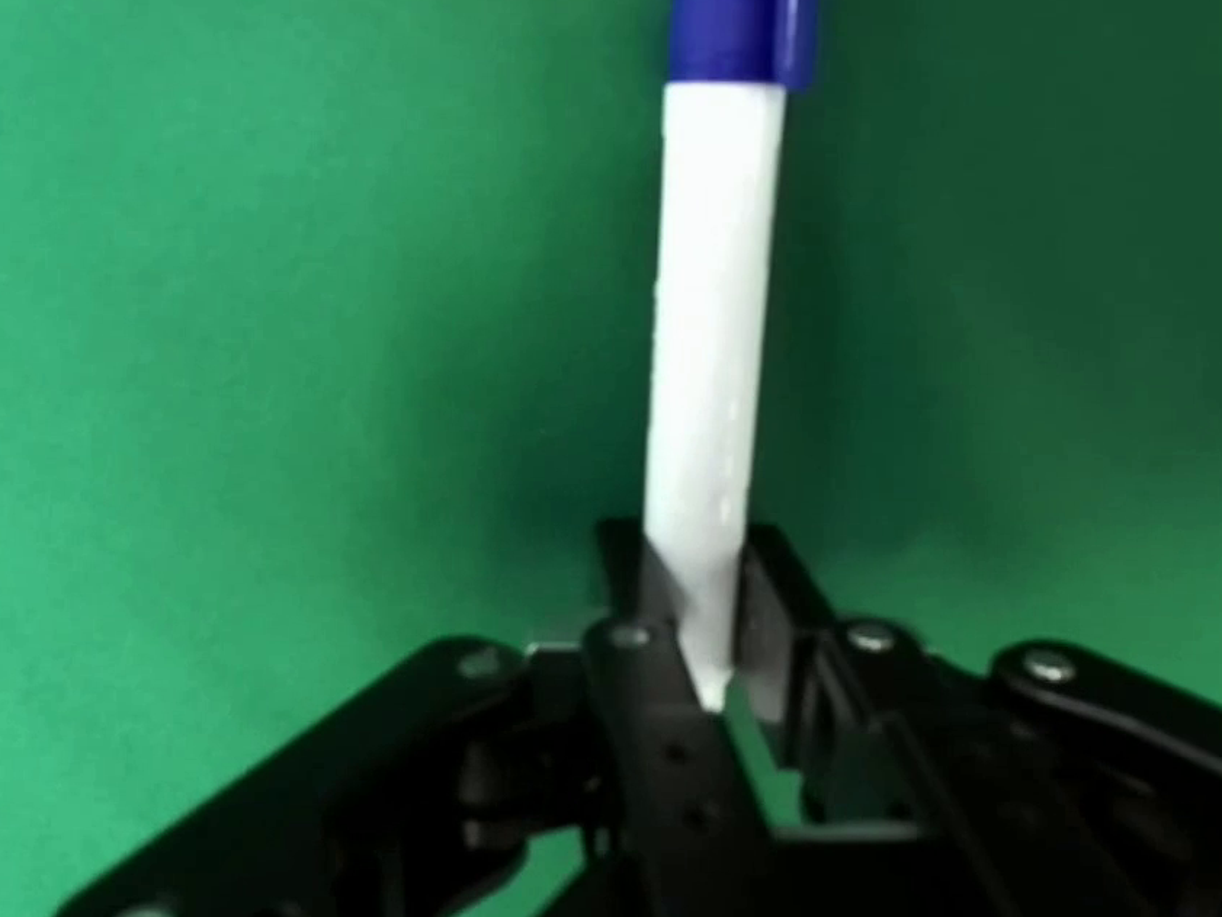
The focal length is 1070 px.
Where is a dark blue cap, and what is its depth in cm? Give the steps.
Pixel: (727, 39)
Edges: (673, 8), (816, 17)
Span in pixels = sqrt((816 - 673)^2 + (17 - 8)^2) = 143 px
Real span ≈ 1.7 cm
Depth = focal length * real span / span in pixels = 1070 * 1.7 / 143 = 12.7 cm
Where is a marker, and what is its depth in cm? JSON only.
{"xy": [702, 282], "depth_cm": 14.2}
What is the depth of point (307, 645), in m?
0.18
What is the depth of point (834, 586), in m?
0.17
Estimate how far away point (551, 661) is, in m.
0.13
